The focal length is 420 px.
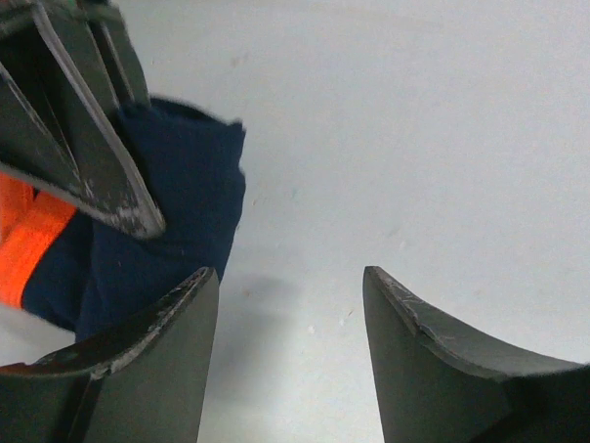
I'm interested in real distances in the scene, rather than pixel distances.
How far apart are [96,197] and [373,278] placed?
0.341 ft

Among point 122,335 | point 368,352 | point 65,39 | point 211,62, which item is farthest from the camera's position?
point 211,62

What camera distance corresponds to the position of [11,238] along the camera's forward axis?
18.3 centimetres

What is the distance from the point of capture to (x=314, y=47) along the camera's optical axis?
193mm

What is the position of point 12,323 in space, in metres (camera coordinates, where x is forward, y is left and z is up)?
(0.198, 0.135, -0.048)

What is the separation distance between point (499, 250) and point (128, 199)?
149mm

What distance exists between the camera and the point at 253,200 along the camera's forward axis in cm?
18.9

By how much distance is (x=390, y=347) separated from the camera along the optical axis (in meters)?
0.107

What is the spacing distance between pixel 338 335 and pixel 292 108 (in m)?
0.103

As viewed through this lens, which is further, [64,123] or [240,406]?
[240,406]

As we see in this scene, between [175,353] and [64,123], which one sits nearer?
[175,353]

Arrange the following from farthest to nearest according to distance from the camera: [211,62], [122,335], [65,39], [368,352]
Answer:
[211,62] > [368,352] > [65,39] > [122,335]

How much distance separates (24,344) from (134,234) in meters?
0.093

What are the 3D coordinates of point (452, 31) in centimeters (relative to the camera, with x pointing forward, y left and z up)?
(18.6, -7.0, 8.4)

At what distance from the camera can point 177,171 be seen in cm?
15.5

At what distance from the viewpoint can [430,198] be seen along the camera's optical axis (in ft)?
0.591

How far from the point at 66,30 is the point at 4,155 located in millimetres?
54

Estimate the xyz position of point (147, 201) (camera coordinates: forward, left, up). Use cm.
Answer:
(15.2, 5.4, 0.7)

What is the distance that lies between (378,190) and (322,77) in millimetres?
57

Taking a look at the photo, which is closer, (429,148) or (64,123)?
(64,123)

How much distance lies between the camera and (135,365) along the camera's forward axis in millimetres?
72

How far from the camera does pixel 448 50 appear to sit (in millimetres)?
185

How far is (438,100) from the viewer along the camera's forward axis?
0.184m
